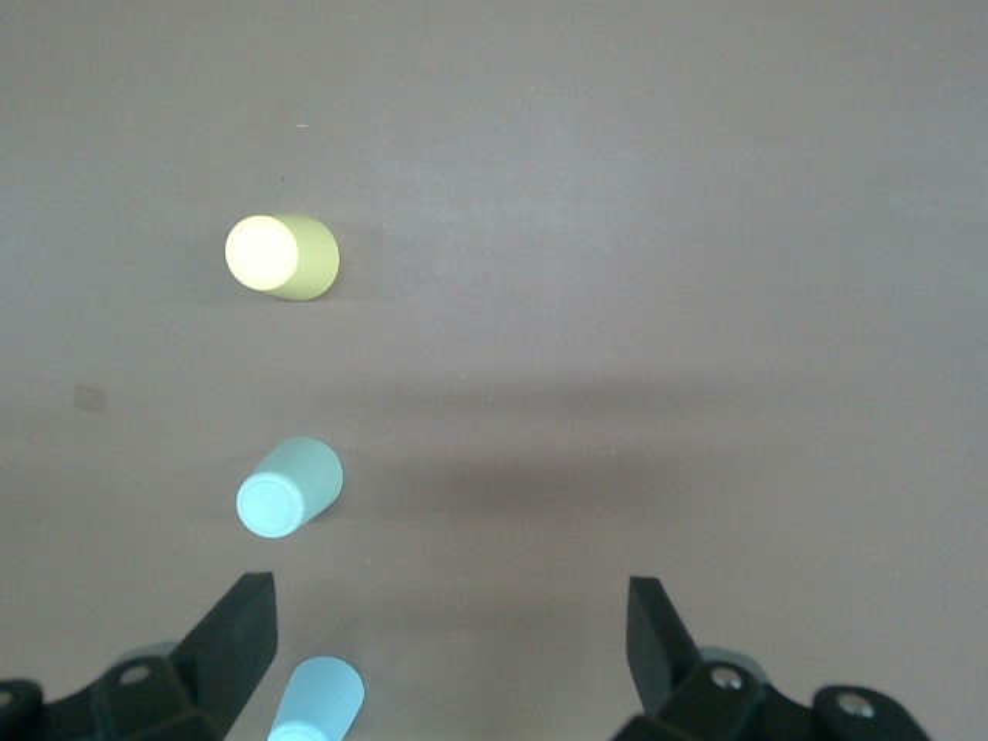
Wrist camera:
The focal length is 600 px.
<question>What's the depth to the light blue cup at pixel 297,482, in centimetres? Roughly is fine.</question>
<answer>49</answer>
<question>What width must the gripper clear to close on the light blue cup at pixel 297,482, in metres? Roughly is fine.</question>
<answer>0.06</answer>
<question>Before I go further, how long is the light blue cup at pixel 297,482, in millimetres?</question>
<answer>97</answer>
